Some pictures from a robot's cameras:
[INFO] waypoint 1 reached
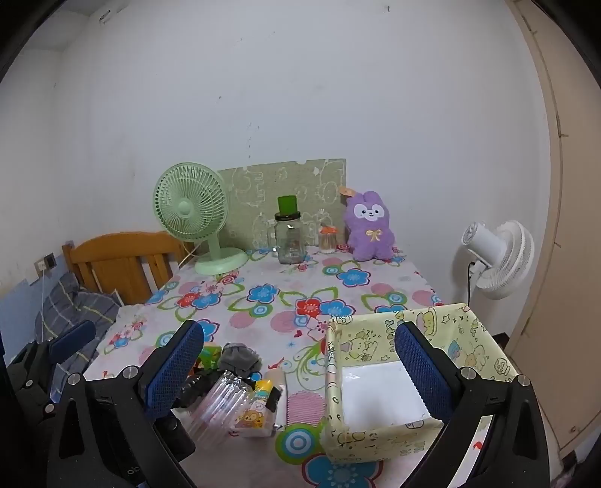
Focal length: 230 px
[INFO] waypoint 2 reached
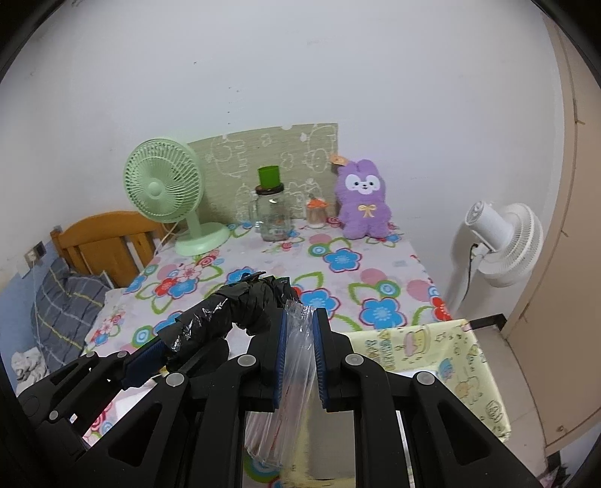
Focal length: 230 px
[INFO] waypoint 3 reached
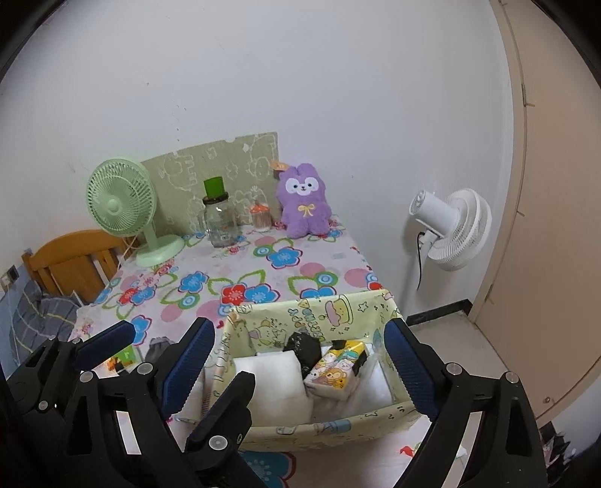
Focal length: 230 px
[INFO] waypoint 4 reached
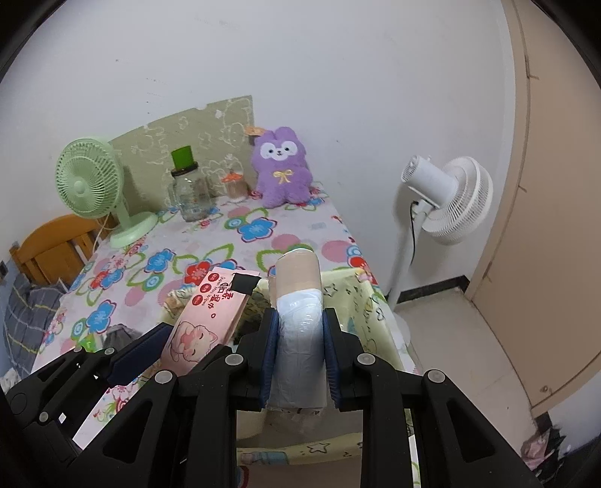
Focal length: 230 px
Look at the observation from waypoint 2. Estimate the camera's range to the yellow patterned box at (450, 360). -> 21 cm
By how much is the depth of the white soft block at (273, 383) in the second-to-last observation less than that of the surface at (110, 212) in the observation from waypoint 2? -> 47 cm
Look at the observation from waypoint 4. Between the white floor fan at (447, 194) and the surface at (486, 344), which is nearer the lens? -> The white floor fan at (447, 194)
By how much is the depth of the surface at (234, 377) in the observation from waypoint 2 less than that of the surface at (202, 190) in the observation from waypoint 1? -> 44 cm
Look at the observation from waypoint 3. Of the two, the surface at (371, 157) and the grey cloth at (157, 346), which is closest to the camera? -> The grey cloth at (157, 346)
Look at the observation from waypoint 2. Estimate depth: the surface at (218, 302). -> 12 cm
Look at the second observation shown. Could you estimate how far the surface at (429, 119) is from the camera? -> 51 cm
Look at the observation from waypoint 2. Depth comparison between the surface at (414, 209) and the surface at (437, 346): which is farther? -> The surface at (414, 209)
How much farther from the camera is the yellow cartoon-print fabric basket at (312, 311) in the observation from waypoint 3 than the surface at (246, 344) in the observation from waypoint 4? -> 18 cm
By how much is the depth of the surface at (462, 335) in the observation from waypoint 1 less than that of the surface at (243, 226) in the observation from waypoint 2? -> 45 cm
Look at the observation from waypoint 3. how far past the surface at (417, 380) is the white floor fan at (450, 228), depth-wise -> 53 cm
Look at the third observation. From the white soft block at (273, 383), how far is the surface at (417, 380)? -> 18 cm
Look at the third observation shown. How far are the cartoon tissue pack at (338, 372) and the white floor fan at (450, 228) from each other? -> 62 cm
